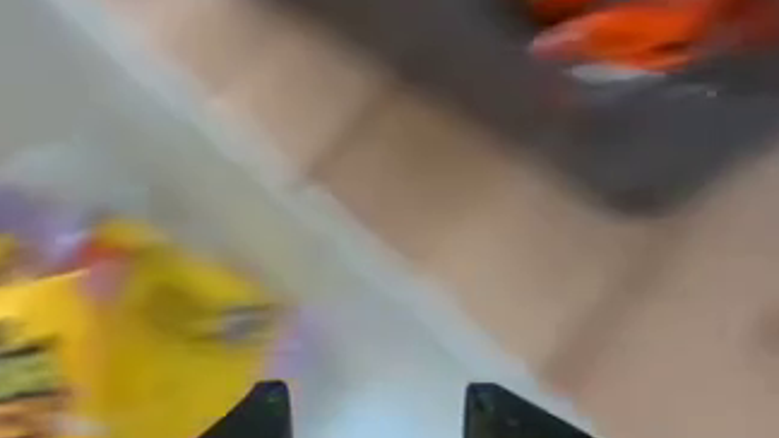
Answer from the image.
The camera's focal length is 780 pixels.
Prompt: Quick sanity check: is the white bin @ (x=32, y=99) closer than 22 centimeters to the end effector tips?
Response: yes

